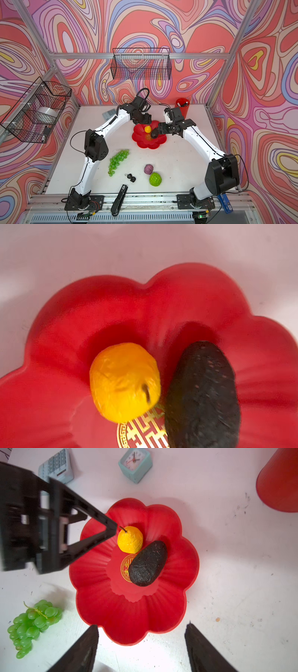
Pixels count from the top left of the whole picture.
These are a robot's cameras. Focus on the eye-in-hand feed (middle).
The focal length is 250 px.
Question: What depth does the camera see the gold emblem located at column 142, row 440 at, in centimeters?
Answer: ~21.8 centimeters

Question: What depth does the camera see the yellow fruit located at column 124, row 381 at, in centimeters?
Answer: ~15.8 centimeters

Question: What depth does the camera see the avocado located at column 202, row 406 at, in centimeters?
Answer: ~17.1 centimeters

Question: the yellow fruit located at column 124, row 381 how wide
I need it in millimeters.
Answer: ~49 millimeters

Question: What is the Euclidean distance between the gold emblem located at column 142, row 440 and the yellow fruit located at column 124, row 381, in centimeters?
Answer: ~8.7 centimeters

